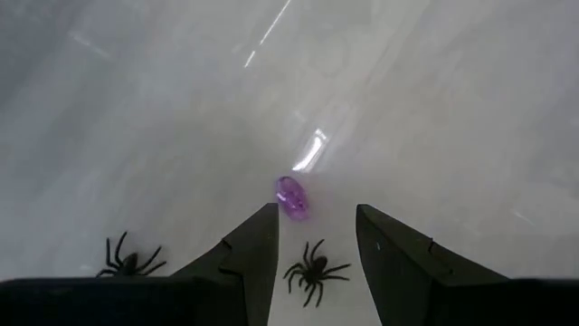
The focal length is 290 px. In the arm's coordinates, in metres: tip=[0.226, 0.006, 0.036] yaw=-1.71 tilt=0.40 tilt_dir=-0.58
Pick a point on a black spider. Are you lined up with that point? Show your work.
Black spider: at (312, 269)
Spot straight below the gripper: (297, 203)
Offset right in the picture ~ 0.008 m
Offset up in the picture ~ -0.035 m
Picture right, in the arm's axes = (cos(yaw), sin(yaw)) = (cos(-1.71), sin(-1.71)) = (-0.139, -0.990)
Picture up, in the arm's axes = (-sin(yaw), cos(yaw)) = (0.990, -0.139)
Move = offset right * picture right + offset up * picture up = 0.008 * (-0.139, -0.990) + (-0.035) * (0.990, -0.139) = (-0.036, -0.003) m
Target = tip + move = (0.226, 0.006) + (-0.036, -0.003) = (0.190, 0.003) m
Distance to move = sqrt((-0.036)**2 + (-0.003)**2) = 0.036 m
Lined up (within 0.02 m)? 0.036 >= 0.02, so no
